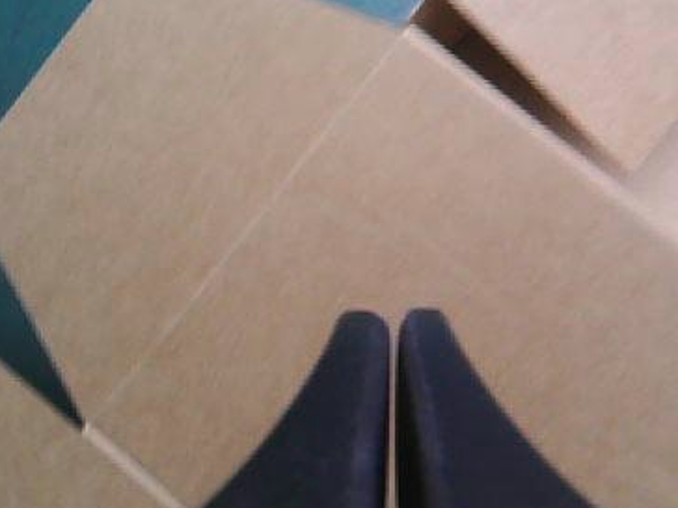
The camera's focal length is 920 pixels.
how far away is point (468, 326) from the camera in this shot 9.6 inches
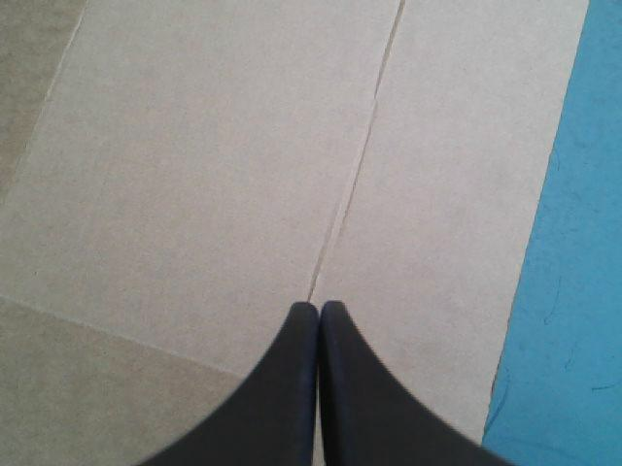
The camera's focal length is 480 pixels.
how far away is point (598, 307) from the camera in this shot 9.9 inches
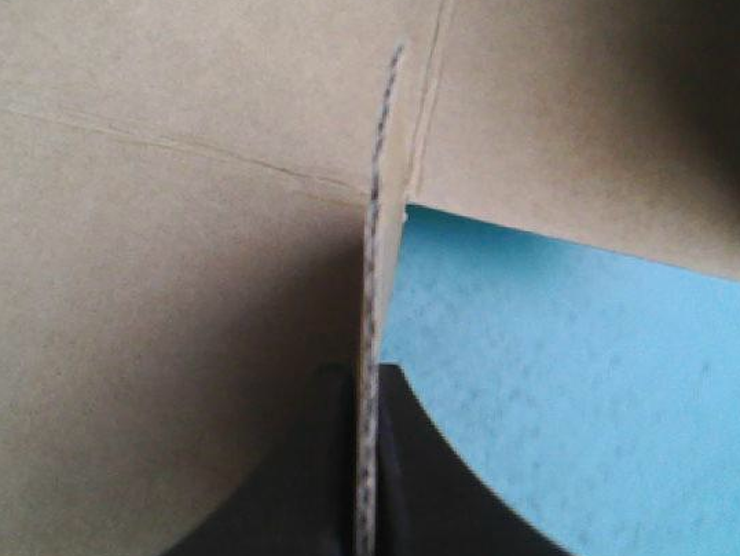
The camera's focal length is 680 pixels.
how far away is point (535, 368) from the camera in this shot 9.2 inches
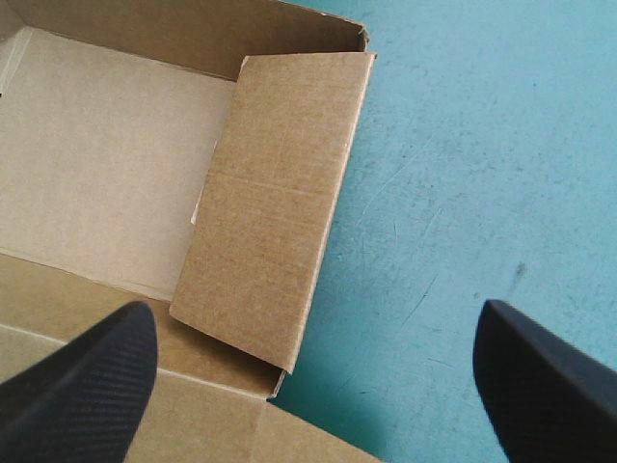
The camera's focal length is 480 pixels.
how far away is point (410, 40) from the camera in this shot 15.2 inches
